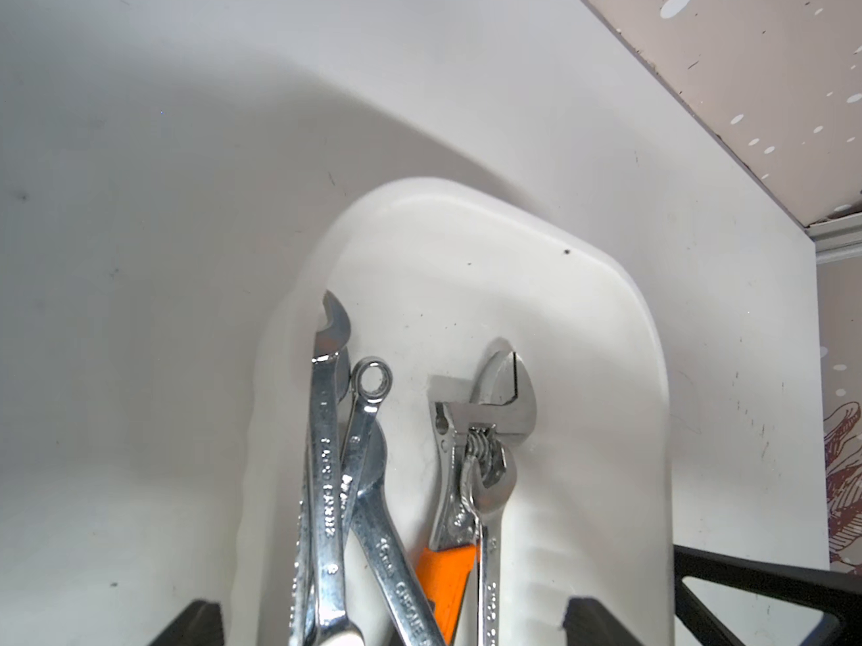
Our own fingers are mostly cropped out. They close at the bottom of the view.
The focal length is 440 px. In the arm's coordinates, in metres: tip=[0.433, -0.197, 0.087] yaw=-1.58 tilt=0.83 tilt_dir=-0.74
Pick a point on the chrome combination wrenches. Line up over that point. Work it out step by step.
Chrome combination wrenches: at (329, 499)
Where the gripper would land: (284, 548)
Error right in the picture: about 0.017 m
Error up in the picture: about 0.013 m
Picture right, in the arm's axes = (cos(yaw), sin(yaw)) = (cos(-1.58), sin(-1.58)) = (-0.009, -1.000)
Picture up, in the arm's axes = (-sin(yaw), cos(yaw)) = (1.000, -0.009)
Move = error right * picture right + error up * picture up = 0.017 * (-0.009, -1.000) + 0.013 * (1.000, -0.009) = (0.013, -0.017) m
New position = tip + move = (0.433, -0.197) + (0.013, -0.017) = (0.446, -0.214) m
Distance to move = sqrt(0.013^2 + (-0.017)^2) = 0.021 m
Lined up already (within 0.02 m)? 0.021 >= 0.02, so no
